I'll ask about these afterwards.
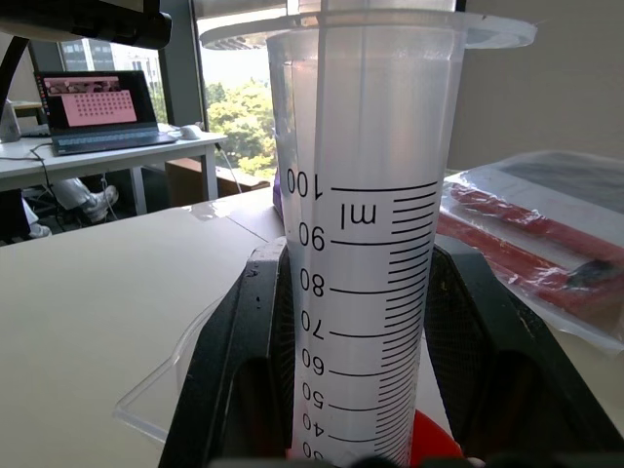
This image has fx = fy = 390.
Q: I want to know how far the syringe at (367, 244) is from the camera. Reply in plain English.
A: I'd say 70mm.
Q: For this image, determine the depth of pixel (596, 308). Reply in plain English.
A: Close to 268mm.
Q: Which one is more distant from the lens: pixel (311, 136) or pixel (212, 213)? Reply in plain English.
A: Pixel (212, 213) is more distant.
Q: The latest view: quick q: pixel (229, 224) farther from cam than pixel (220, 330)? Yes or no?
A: yes
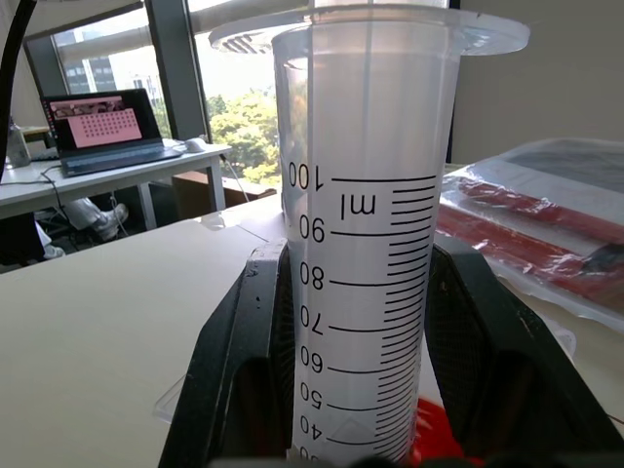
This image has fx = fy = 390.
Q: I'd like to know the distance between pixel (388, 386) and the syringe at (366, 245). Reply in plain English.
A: Roughly 35mm.
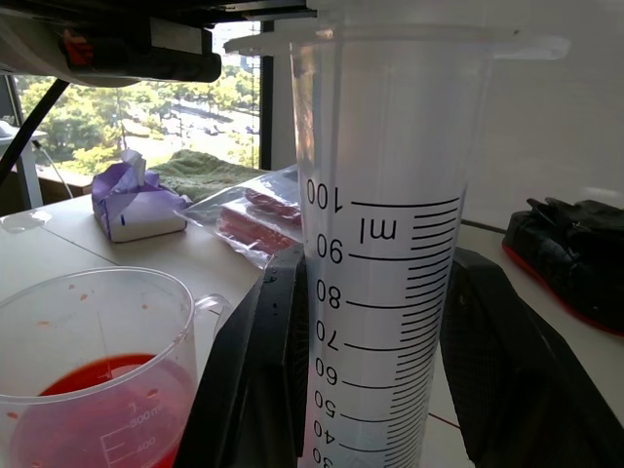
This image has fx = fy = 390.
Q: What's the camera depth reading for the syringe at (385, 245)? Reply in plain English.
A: Its depth is about 69mm.
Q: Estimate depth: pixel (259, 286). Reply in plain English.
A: I'd say 76mm.
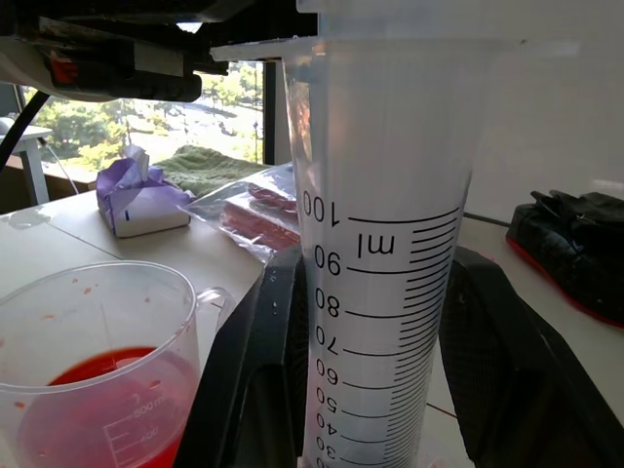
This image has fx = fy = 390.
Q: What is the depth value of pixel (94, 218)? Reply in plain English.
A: Estimated at 526mm.
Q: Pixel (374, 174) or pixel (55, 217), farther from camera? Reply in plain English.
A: My answer is pixel (55, 217).
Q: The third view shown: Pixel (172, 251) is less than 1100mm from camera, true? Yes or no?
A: yes
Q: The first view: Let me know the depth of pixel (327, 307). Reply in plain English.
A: About 78mm.
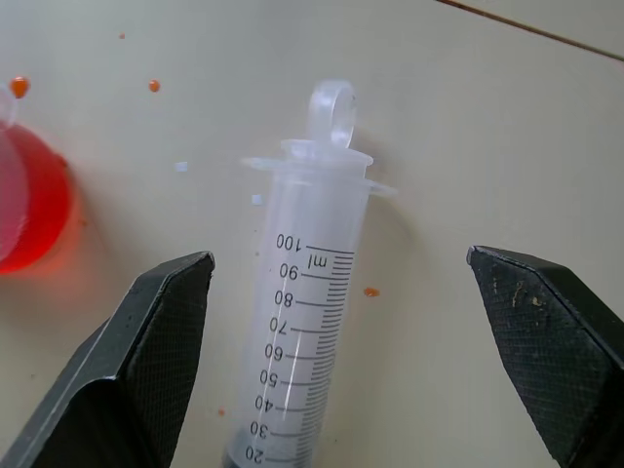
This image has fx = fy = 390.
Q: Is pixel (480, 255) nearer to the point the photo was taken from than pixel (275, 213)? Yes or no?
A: yes
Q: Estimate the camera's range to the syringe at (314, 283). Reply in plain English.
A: 140mm, roughly.
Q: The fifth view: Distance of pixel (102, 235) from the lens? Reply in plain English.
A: 170mm or so.
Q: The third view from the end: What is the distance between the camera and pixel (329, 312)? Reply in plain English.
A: Roughly 80mm.
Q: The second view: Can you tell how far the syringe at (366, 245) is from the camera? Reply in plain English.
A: Depth: 72mm.
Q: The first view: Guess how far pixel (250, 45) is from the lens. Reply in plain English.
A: Somewhere near 77mm.
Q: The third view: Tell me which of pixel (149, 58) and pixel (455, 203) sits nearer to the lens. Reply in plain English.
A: Pixel (455, 203), I think.
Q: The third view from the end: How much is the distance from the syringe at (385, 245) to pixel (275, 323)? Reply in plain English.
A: My estimate is 24mm.
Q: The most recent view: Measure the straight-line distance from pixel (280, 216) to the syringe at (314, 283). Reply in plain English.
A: I'd say 28mm.
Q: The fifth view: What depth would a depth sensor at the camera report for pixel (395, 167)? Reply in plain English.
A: Close to 163mm.
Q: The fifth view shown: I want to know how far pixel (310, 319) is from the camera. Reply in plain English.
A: 141mm or so.
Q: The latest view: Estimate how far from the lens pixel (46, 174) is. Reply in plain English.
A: Around 153mm.
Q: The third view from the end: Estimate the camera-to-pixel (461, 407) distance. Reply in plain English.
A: I'd say 73mm.
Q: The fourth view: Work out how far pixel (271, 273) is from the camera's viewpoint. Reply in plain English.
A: Approximately 77mm.
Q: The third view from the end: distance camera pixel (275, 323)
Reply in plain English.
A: 65mm from the camera.
